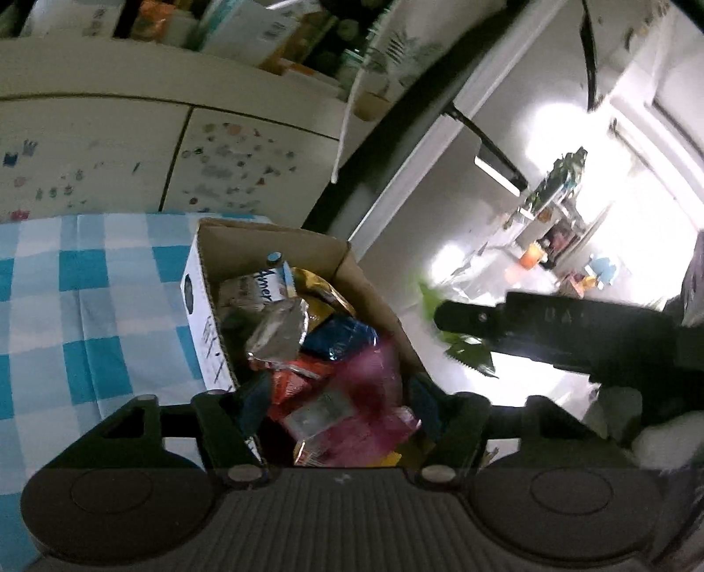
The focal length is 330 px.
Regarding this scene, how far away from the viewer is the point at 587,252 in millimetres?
3417

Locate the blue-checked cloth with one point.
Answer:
(79,299)

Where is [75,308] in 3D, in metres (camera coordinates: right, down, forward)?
(-0.238, 0.006, 0.219)

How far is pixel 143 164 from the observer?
0.293 metres

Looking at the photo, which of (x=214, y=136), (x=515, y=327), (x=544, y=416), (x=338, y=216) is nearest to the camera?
(x=544, y=416)

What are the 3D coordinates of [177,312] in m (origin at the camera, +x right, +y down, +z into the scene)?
(-0.158, 0.011, 0.286)

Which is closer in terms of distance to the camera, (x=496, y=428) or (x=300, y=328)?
(x=496, y=428)

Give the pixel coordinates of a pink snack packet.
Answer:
(357, 409)

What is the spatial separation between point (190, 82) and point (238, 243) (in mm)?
183

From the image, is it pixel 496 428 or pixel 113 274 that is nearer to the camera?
pixel 496 428

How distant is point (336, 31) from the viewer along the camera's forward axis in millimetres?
357

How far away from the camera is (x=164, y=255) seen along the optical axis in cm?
31.9

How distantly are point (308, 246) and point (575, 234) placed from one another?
4.401m

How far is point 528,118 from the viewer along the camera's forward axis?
1.594 ft

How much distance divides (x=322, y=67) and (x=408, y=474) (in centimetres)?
51.8

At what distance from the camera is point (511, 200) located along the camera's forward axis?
0.808 meters

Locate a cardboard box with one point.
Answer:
(282, 240)

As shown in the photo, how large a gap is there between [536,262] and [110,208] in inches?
134.28

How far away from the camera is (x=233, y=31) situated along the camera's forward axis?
23.0cm

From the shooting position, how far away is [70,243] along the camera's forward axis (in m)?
0.250
